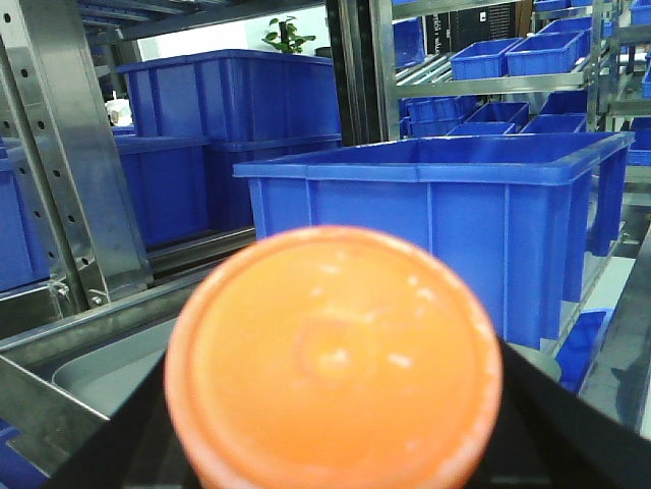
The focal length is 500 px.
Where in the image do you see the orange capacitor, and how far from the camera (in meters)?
[334, 357], 0.081 meters

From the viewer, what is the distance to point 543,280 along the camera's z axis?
42.0 centimetres

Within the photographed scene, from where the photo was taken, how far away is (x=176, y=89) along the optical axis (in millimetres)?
1039

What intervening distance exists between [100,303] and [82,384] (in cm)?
18.1

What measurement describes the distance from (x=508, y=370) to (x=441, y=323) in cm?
2.0

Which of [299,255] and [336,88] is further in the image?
[336,88]

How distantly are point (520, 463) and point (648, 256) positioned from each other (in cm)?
66.3

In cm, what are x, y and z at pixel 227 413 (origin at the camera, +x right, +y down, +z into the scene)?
(-1.5, 2.8, 7.6)

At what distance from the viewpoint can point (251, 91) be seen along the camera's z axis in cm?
97.0

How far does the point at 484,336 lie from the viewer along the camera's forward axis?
0.086m

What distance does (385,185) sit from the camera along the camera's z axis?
0.475m

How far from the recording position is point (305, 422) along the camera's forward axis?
0.247 feet

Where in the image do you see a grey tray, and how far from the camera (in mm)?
(112, 372), 474 mm

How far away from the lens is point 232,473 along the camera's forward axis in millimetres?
71

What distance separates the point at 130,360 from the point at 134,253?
17.5cm

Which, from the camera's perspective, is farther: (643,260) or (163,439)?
(643,260)

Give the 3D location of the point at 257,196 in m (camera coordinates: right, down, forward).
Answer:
(-0.078, -0.037, 0.582)

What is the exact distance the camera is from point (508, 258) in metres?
0.425

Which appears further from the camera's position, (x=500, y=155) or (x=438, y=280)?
(x=500, y=155)
